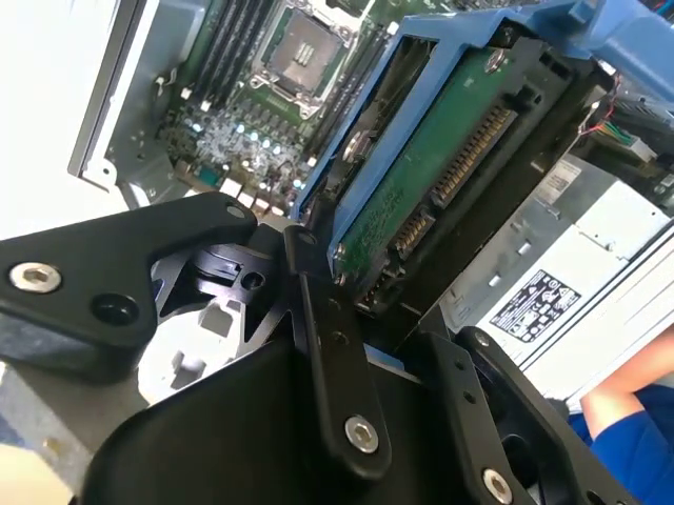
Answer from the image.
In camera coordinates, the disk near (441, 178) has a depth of 97 millimetres.
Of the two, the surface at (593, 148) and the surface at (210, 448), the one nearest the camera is the surface at (210, 448).
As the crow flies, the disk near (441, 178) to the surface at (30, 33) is 493 millimetres.
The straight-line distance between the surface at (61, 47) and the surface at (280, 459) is 499 millimetres.
